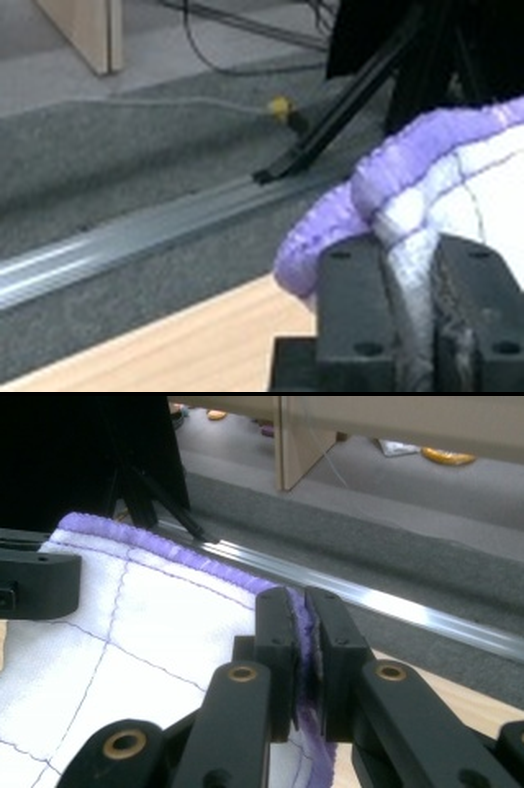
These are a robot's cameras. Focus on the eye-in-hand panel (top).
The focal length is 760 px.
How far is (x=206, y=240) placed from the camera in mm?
1355

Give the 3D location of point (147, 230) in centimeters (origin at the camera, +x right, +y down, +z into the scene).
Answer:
(-19.5, 6.2, 133.6)

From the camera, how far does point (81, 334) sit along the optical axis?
1179 mm

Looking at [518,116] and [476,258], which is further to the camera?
[518,116]

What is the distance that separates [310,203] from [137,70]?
539mm

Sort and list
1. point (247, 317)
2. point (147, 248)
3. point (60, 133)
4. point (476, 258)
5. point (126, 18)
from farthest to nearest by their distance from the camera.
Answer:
point (126, 18), point (60, 133), point (147, 248), point (247, 317), point (476, 258)

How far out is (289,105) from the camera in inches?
65.54

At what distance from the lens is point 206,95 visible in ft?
5.516

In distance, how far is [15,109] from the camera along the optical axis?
61.95 inches

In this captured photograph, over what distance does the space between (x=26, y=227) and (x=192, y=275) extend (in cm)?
29.7

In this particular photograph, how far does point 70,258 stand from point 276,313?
3.006 ft

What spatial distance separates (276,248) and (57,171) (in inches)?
16.99

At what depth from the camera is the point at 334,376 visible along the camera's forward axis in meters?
0.074

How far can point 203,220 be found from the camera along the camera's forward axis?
1.372 m

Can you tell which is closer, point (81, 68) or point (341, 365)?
point (341, 365)

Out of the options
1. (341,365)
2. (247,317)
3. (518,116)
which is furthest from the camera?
(247,317)

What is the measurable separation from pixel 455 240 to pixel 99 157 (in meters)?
1.425

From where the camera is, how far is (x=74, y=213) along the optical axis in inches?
53.80

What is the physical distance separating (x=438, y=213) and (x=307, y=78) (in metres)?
1.671

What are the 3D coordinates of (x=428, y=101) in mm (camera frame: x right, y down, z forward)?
(331, -184, 1478)

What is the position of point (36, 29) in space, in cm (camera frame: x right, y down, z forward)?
(-50.7, -37.6, 180.5)

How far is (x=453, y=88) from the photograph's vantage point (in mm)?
1488

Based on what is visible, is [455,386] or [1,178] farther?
[1,178]
